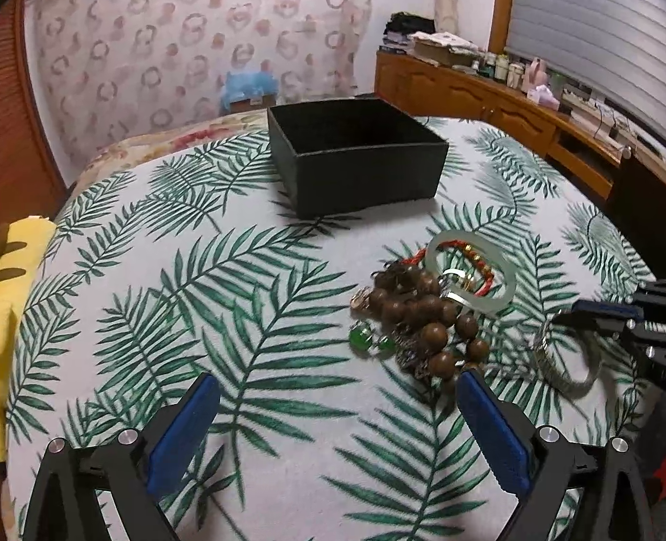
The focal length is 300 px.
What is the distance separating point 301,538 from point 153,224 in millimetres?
259

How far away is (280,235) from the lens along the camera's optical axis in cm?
21.6

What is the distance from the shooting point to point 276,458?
116 mm

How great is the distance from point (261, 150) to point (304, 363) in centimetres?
25.7

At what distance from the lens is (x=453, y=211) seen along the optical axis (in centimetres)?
24.4

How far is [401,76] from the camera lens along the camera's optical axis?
1710 millimetres

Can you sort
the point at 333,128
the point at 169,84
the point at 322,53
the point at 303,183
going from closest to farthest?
1. the point at 303,183
2. the point at 333,128
3. the point at 169,84
4. the point at 322,53

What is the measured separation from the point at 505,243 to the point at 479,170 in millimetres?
131

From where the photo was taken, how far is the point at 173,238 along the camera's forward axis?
215 millimetres

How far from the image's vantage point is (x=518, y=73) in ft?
3.74

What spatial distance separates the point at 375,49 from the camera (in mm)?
1808

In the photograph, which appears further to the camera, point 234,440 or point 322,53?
point 322,53

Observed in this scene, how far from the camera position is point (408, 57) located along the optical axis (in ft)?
5.20

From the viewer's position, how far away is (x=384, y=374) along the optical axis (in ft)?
0.48

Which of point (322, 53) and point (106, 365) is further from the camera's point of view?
point (322, 53)

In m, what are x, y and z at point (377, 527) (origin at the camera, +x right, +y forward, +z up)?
(0.019, 0.093, -0.114)

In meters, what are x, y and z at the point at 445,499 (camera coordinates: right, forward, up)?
(0.053, 0.100, -0.107)

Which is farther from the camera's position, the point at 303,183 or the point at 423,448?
the point at 303,183

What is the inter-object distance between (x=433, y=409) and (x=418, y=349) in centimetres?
3.4

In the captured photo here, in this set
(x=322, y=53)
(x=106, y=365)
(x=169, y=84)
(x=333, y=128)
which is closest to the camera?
(x=106, y=365)

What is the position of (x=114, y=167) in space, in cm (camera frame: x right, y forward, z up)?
(-86.2, 87.9, 42.4)

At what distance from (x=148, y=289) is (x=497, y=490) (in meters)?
0.25

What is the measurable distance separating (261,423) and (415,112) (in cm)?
206.0
